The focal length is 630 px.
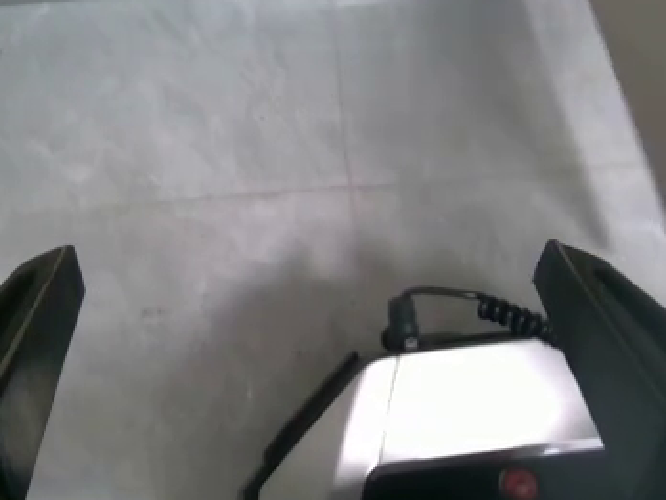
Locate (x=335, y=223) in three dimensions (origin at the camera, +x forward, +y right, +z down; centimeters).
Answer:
(79.1, 0.1, -3.2)

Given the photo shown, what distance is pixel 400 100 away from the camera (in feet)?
2.723

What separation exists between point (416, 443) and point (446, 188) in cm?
38.8

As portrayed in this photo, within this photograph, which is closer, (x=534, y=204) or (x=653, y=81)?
(x=653, y=81)

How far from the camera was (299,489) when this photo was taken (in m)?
0.506

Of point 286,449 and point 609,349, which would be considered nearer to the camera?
point 609,349

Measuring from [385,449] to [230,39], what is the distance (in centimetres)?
54.8

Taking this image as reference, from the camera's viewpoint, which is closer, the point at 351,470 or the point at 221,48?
the point at 351,470

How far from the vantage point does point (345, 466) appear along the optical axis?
0.509 meters

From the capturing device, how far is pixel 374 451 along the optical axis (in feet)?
1.692

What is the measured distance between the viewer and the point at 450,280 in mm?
804

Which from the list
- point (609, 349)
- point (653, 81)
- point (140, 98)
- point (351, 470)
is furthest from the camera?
point (140, 98)

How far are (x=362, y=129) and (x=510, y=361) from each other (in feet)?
1.264

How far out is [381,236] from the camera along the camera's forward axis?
0.798 metres

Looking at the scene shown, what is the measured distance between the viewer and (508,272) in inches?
32.18

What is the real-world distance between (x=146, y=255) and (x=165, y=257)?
24 mm

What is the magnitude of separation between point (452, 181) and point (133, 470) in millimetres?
536

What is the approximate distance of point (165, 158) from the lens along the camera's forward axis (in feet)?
2.525

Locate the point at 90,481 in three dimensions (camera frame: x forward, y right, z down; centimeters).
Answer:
(70.0, -29.0, 27.7)

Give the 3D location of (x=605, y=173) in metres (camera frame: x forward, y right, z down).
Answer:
(0.857, 0.351, -0.098)

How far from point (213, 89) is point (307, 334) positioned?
13.02 inches

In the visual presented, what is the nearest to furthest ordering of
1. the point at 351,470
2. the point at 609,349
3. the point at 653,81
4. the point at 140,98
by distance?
the point at 609,349 → the point at 351,470 → the point at 653,81 → the point at 140,98

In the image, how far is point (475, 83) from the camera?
2.787 feet
